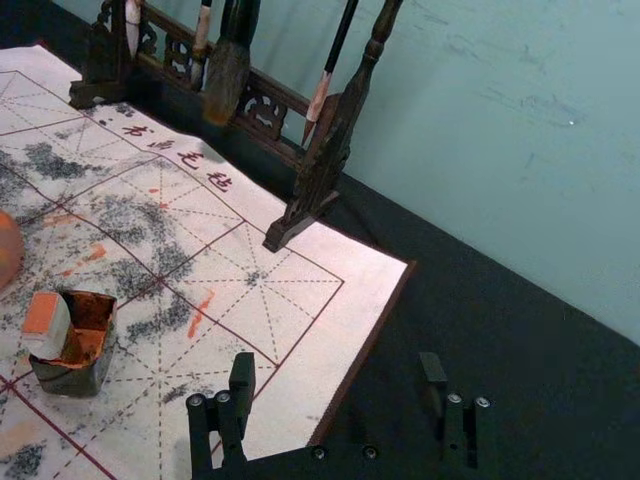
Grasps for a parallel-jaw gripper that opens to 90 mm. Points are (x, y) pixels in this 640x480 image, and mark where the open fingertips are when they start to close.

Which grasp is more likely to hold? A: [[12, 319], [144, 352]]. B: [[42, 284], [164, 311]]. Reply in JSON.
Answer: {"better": "A", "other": "slips"}

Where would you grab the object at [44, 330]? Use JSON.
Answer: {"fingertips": [[19, 328], [133, 339]]}

